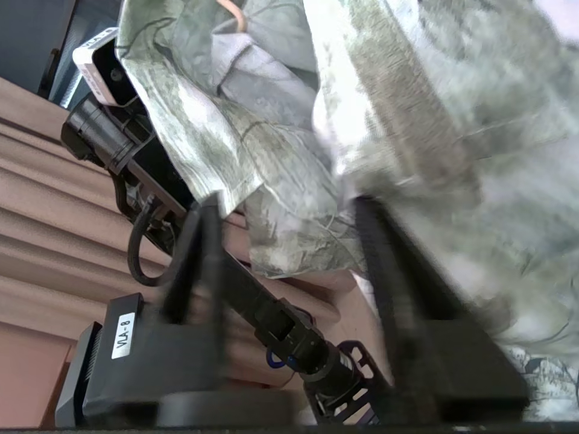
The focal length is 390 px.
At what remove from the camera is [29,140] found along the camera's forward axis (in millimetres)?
1361

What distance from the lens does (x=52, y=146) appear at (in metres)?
1.394

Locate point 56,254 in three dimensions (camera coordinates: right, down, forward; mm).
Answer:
(-992, 160, 1576)

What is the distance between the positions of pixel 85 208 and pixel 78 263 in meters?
0.269

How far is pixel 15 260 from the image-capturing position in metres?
1.532

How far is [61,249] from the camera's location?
5.093 feet

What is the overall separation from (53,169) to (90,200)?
7.03 inches

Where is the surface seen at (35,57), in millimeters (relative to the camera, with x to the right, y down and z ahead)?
(-1018, -639, 1480)

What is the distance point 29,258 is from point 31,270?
0.061m

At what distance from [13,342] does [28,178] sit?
755 millimetres

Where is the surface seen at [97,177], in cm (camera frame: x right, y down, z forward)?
(-76.7, -15.7, 149.4)

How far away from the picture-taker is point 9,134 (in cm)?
132.4

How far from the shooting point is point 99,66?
0.241 meters

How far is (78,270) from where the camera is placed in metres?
1.642

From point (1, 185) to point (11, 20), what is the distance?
641 millimetres

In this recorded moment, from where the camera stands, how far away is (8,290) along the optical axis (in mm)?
1559

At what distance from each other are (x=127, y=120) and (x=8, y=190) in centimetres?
144.0

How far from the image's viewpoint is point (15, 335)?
63.48 inches
